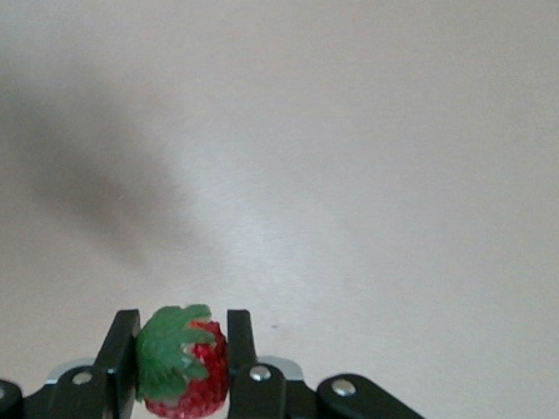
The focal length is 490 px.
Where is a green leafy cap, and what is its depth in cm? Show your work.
Pixel: (166, 338)
Endpoints: (174, 307), (177, 397)
Size in the image = √((177 - 174)² + (397 - 307)²) = 90 px
Actual size ≈ 2.5 cm
Distance = focal length · actual size / size in the image = 490 · 2.5 / 90 = 13.6 cm
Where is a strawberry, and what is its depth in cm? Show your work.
Pixel: (183, 372)
Endpoints: (138, 363), (227, 361)
Size in the image = √((227 - 138)² + (363 - 361)²) = 89 px
Actual size ≈ 2.5 cm
Distance = focal length · actual size / size in the image = 490 · 2.5 / 89 = 13.8 cm
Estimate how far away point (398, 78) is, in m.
0.282
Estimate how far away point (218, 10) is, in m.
0.265
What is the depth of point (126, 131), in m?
0.259
